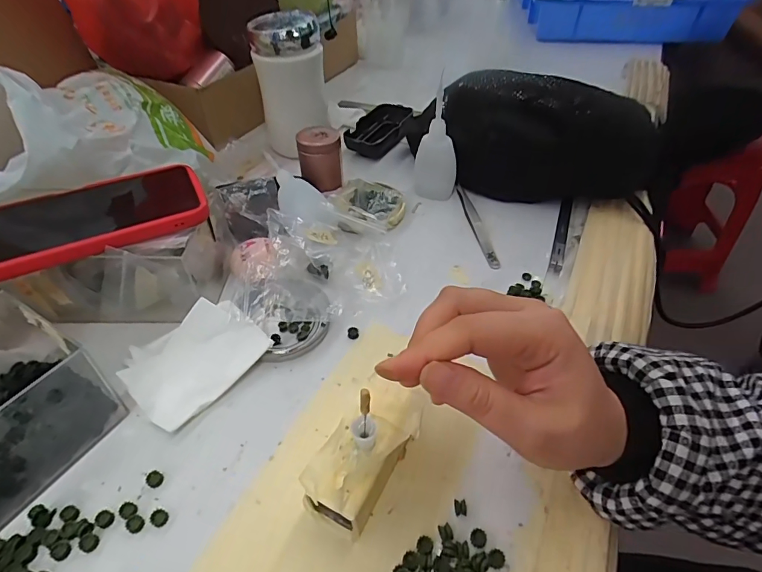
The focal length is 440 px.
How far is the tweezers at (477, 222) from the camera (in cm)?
44.0
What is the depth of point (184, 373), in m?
0.301
